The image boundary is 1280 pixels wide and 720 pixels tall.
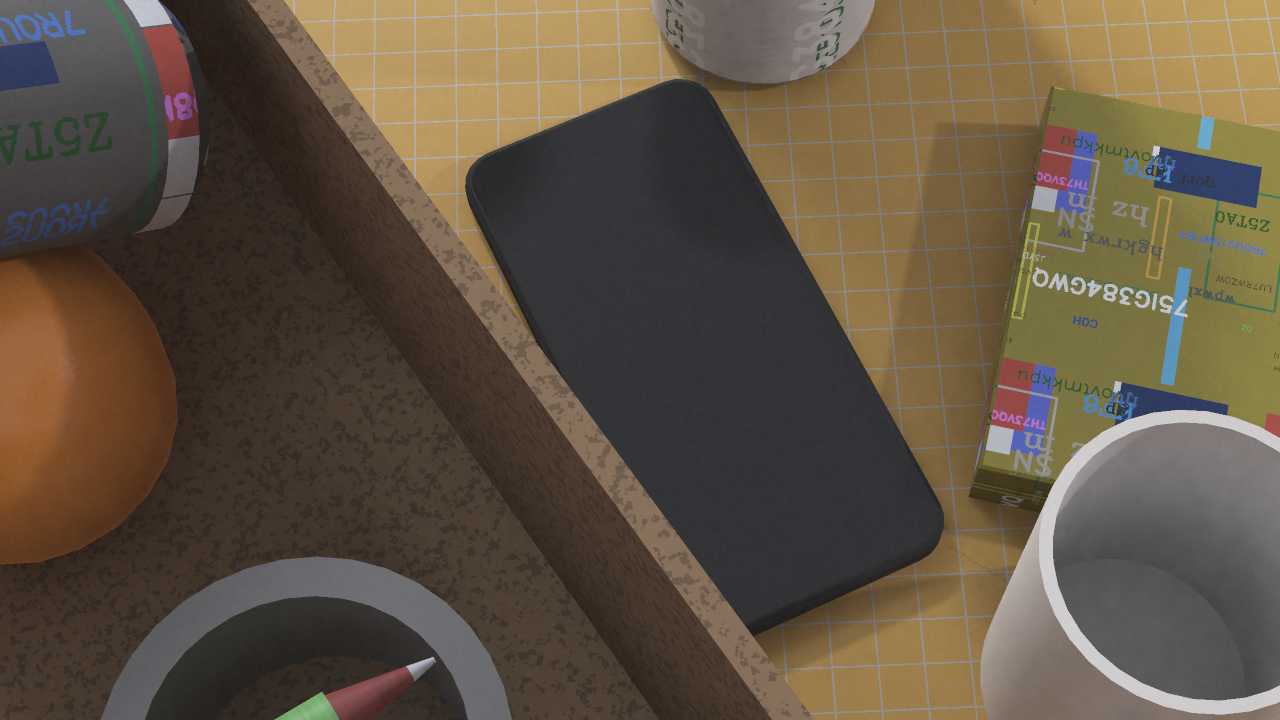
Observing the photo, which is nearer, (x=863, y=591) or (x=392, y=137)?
(x=863, y=591)

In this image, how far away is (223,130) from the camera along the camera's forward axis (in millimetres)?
623

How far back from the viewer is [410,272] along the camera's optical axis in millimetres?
511

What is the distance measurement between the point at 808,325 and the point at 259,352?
0.148 m

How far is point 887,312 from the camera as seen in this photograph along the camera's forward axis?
1.972 ft

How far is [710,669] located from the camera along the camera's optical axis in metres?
0.458

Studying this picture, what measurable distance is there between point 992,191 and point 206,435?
22.6 centimetres

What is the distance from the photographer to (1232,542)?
529 millimetres

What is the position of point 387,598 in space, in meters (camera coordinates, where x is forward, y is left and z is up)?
(0.515, 0.059, -0.056)

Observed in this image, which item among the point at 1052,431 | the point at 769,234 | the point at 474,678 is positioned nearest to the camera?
the point at 474,678

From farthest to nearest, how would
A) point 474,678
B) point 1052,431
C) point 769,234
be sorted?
point 769,234 > point 1052,431 > point 474,678

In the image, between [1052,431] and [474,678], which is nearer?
[474,678]

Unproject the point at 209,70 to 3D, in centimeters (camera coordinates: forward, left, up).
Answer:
(61.5, 12.0, 8.1)

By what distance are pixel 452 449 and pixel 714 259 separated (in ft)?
0.289

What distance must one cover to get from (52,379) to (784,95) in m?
0.229

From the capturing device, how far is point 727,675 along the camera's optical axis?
0.446 m

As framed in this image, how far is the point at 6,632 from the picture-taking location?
56.2cm

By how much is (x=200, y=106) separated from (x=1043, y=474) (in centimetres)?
22.7

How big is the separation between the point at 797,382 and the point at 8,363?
20.3 centimetres

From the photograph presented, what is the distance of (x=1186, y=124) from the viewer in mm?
599

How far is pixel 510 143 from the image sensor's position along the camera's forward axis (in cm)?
62.4

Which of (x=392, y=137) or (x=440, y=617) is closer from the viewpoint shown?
(x=440, y=617)

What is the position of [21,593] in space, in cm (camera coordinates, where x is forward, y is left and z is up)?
(56.6, 15.9, -6.0)
